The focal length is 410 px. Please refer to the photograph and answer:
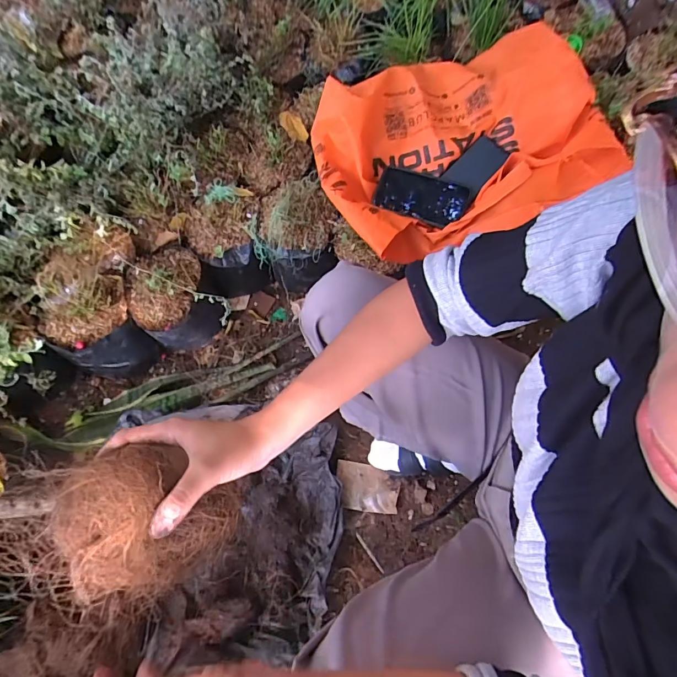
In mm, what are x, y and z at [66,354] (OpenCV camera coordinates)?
(-448, 26, 684)

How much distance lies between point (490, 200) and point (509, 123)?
132 mm

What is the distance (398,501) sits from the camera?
27.87 inches

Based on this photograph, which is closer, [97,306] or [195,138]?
[97,306]

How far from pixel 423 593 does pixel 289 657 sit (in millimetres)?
303

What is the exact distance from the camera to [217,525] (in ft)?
1.019

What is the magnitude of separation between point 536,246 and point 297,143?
627 mm

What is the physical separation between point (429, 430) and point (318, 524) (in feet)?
1.114

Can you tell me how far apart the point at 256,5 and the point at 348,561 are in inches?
44.37

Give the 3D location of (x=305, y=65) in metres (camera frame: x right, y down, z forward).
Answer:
(-0.066, -0.544, 0.828)

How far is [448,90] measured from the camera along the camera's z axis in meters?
0.683

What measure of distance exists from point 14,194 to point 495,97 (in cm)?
79.5

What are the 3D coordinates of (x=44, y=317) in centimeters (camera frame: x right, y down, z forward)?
(-48.6, -3.5, 68.7)

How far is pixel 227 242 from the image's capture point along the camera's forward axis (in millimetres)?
737

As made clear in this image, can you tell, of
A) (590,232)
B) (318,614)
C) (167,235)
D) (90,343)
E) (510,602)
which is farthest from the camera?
(167,235)

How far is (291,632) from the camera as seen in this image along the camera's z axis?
62.8 centimetres

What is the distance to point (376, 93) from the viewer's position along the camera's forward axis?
655 millimetres

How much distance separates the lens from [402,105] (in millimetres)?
671

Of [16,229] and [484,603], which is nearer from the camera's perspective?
[484,603]

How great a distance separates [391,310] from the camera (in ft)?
1.228

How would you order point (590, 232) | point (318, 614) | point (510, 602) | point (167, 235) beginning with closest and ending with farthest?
point (590, 232), point (510, 602), point (318, 614), point (167, 235)

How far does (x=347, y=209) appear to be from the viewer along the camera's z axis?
24.44 inches

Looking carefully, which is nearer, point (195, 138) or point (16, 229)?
point (16, 229)
